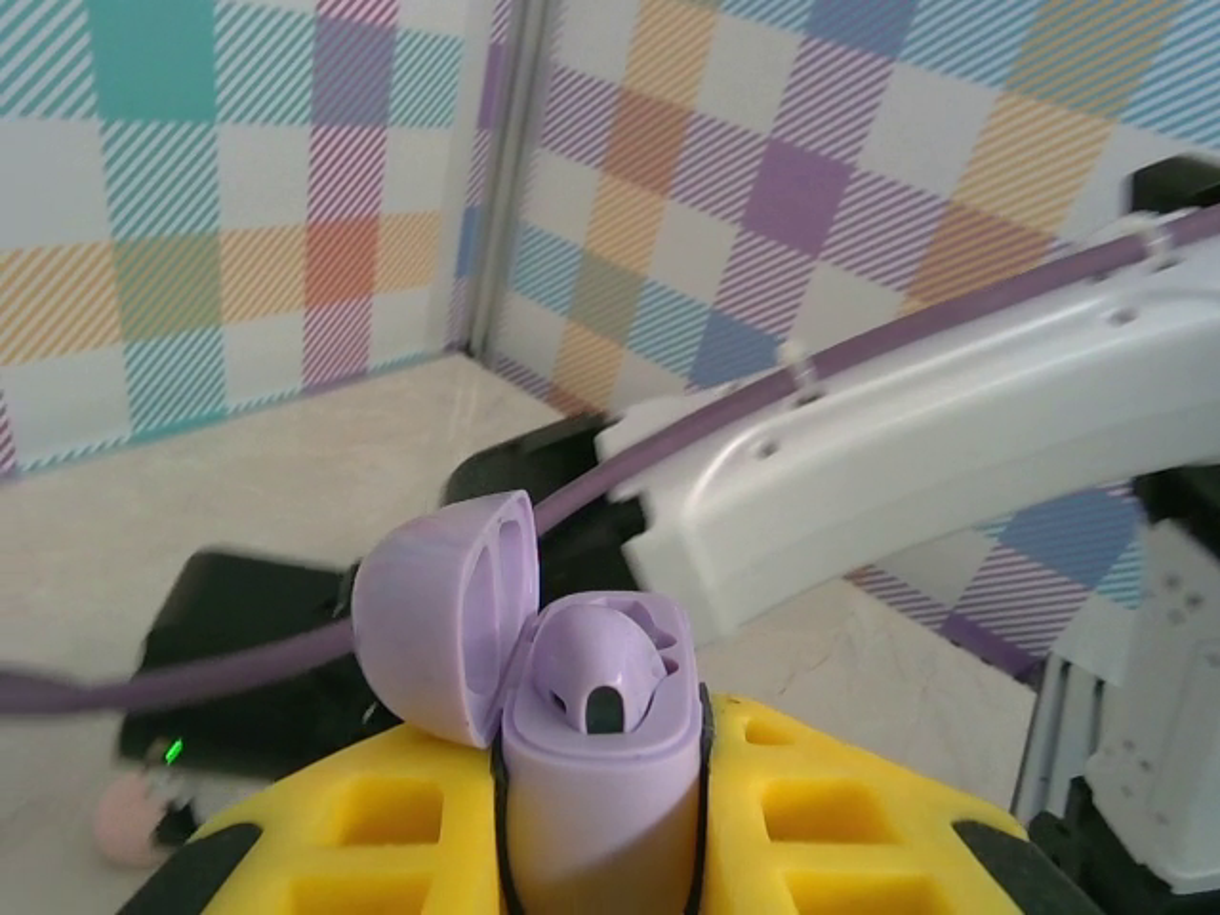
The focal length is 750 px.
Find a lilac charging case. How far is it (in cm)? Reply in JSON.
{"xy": [597, 782], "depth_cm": 6.6}
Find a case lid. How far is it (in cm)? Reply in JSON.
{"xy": [445, 614], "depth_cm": 6.8}
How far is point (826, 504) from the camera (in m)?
0.194
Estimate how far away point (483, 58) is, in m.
0.787
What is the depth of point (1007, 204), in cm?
61.7
